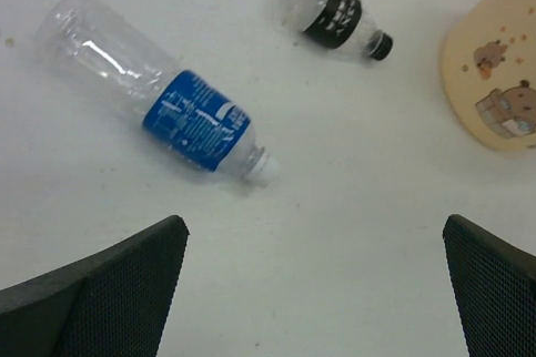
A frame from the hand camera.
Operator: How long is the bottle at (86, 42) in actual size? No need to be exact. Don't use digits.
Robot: Eight inches
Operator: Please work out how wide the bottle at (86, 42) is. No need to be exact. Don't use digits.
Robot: Two inches
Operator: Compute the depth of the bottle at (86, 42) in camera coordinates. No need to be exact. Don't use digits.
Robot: Thirteen inches
